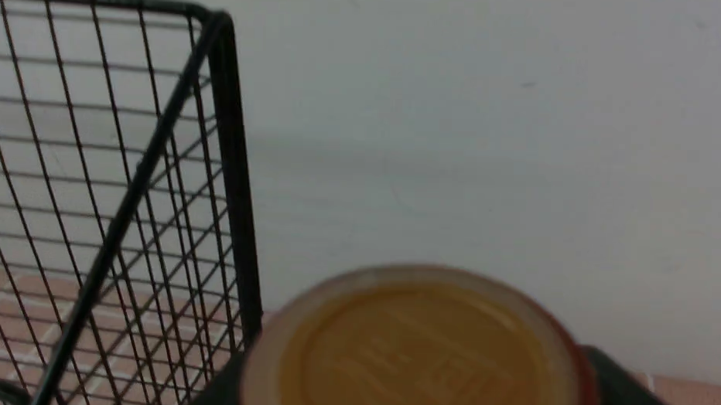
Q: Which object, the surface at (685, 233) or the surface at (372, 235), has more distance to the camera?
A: the surface at (372, 235)
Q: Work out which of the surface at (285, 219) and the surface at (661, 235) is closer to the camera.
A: the surface at (661, 235)
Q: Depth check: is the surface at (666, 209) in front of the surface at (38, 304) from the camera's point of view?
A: yes
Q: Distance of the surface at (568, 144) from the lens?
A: 33.0 centimetres
